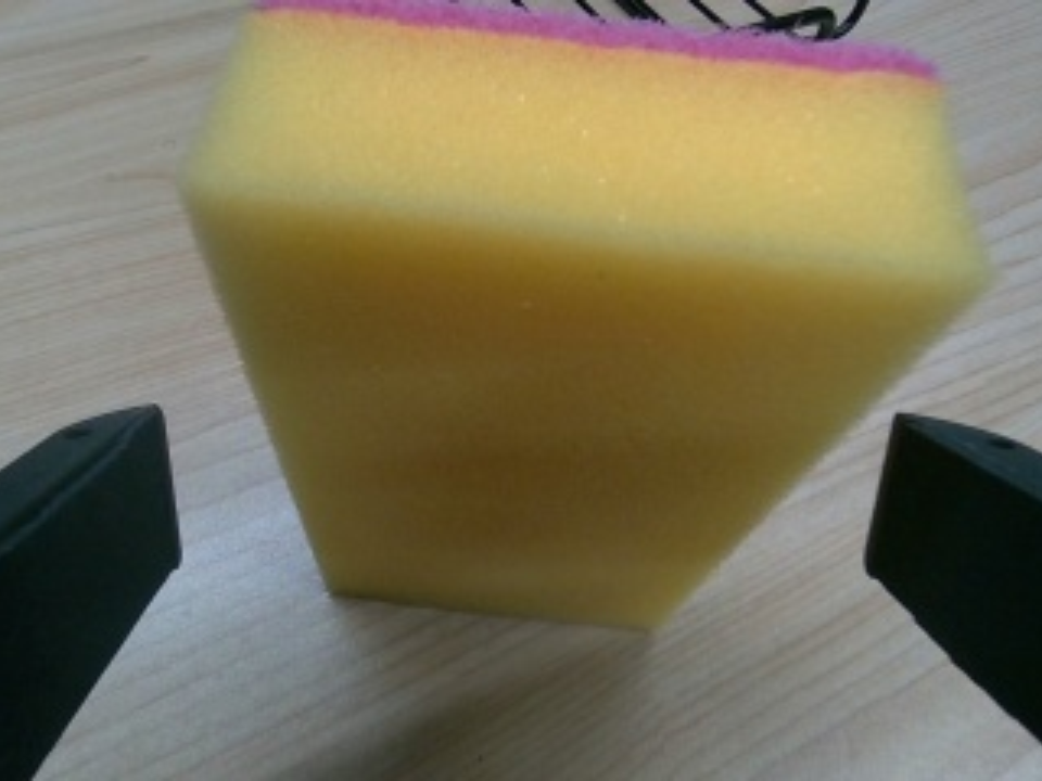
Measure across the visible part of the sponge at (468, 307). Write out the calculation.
Real span ~ 6.6 cm
Edges: (215, 280), (915, 355)
Apparent span = sqrt((915 - 215)**2 + (355 - 280)**2) = 704 px
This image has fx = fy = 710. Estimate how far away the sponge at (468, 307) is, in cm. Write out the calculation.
Depth = focal length * real span / apparent span = 710 * 6.6 / 704 = 6.7 cm
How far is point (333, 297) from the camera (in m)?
0.067
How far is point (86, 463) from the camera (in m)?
0.075
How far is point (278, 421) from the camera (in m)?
0.089
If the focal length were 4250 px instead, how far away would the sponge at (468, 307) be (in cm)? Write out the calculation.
Depth = focal length * real span / apparent span = 4250 * 6.6 / 704 = 39.8 cm
